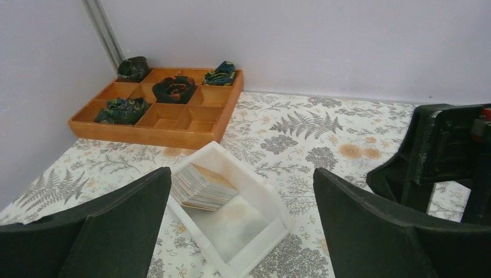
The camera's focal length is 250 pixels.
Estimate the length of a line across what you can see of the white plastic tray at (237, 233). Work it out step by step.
Real span: about 11.7 cm
Edges: (193, 236), (258, 175)
Span in the image = sqrt((258 - 193)^2 + (236 - 175)^2) = 89 px
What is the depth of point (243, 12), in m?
0.558
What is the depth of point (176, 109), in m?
0.566
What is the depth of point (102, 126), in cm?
52.8
